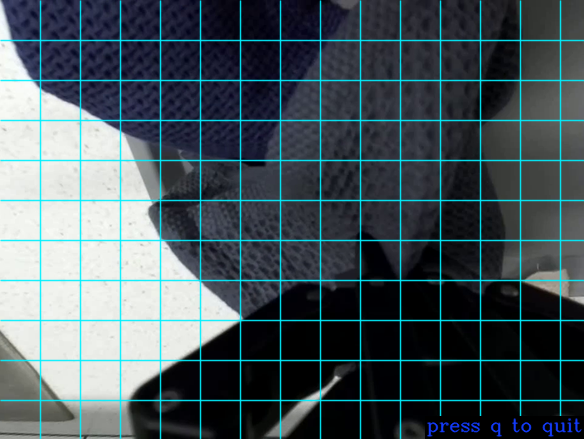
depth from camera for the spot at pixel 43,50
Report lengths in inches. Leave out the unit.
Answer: 6.2
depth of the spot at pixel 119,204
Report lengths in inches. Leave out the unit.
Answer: 11.7
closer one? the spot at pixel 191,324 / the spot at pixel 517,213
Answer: spot at pixel 517,213
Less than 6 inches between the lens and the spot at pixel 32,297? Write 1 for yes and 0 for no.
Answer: 0
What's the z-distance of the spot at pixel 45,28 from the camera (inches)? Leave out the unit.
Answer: 6.0
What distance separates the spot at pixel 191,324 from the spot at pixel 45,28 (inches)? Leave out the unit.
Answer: 10.5
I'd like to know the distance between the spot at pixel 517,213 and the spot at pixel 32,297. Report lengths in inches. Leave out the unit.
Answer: 14.7
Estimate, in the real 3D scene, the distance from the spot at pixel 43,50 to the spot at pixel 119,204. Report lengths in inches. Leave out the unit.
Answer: 6.0
